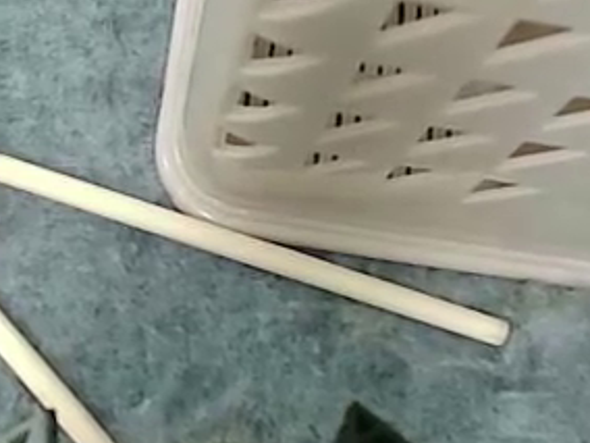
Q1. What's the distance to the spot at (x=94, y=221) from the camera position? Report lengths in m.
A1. Looks like 0.204 m.

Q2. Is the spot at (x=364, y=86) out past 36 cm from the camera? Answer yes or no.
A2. no

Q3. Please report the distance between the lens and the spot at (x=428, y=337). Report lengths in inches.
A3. I'd say 8.2 in.

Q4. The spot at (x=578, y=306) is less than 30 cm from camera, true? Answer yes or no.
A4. yes

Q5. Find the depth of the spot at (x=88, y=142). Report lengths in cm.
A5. 21.1 cm from the camera.

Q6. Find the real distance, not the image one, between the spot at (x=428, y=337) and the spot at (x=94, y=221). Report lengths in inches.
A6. About 3.0 in apart.

